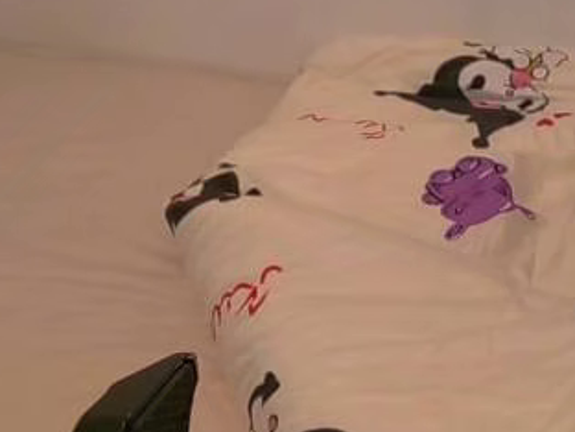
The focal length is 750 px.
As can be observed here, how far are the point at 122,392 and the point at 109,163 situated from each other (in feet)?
2.670

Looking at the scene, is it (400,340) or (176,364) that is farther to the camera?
(400,340)

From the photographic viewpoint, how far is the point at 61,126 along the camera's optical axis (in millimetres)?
964

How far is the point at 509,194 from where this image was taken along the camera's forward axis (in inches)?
26.54

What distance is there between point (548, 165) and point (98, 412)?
2.336 ft

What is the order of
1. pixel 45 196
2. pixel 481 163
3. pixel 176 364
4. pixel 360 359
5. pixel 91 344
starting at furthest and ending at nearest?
1. pixel 45 196
2. pixel 481 163
3. pixel 91 344
4. pixel 360 359
5. pixel 176 364

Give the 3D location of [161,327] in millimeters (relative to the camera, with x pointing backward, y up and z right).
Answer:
(-633, -94, -105)

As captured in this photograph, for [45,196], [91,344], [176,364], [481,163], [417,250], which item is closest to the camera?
[176,364]

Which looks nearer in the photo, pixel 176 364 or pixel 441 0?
pixel 176 364

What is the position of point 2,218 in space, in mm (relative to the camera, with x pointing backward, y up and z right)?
(-806, -4, -294)

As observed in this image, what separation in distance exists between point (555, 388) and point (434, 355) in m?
0.073

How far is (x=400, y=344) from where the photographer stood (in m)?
0.440

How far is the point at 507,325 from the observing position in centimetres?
44.3

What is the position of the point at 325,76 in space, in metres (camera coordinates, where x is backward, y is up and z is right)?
(-0.977, 0.178, 0.051)

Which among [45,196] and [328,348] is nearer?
[328,348]

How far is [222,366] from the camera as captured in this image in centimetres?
54.1

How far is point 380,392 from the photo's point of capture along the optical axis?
1.341 feet

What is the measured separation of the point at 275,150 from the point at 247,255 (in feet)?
0.894

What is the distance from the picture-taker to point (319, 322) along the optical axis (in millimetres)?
473

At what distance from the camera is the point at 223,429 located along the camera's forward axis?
0.526 m

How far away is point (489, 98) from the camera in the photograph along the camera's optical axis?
884mm

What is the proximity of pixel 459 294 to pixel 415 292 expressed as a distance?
2.9 centimetres

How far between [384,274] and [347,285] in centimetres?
2.7
